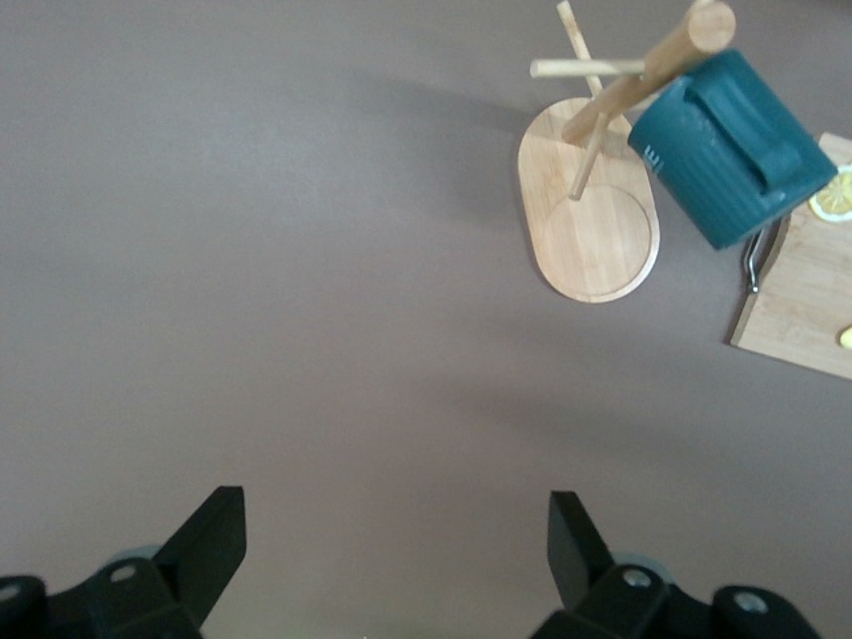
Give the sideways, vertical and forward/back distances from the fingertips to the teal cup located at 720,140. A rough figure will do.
Right: 18 cm, up: 16 cm, forward: 14 cm.
